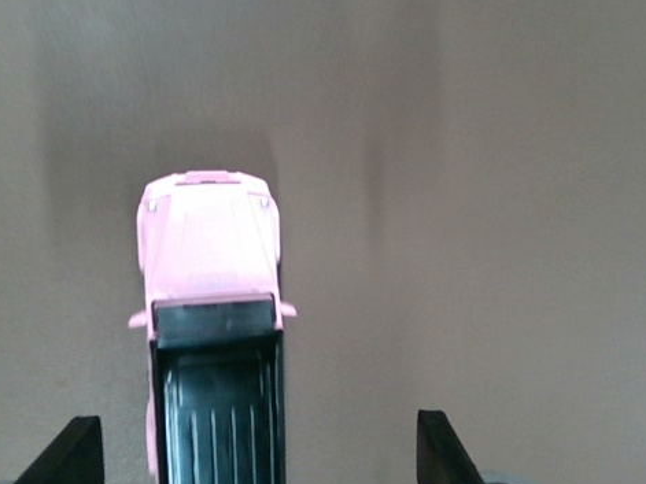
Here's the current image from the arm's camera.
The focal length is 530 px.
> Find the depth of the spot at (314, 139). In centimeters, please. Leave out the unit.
20.5
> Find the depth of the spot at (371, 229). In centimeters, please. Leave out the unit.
21.7
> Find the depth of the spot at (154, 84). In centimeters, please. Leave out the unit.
18.7
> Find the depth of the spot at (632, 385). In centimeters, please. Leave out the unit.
26.1
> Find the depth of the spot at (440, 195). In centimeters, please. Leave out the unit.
22.2
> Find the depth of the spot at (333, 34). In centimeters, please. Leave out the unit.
20.1
